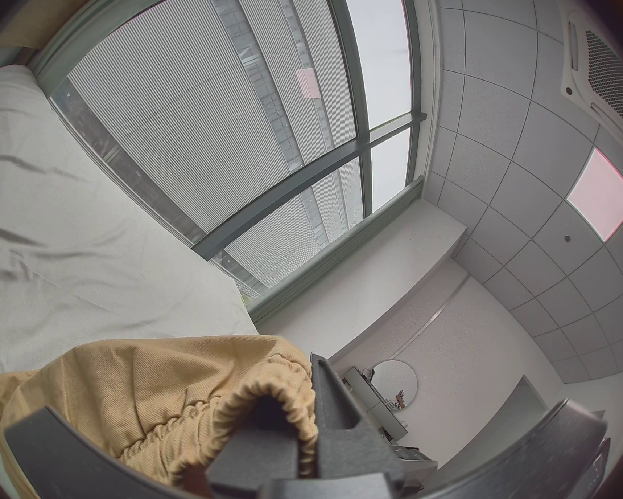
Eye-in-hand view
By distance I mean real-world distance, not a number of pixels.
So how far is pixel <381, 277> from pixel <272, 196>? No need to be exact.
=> Looks like 5 feet.
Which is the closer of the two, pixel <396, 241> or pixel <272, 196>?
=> Pixel <272, 196> is closer.
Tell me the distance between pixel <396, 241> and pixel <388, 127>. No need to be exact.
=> My estimate is 4 feet.
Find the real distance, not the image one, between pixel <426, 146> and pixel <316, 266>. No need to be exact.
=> Just about 6 feet.
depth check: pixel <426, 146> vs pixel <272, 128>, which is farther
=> Pixel <426, 146>.
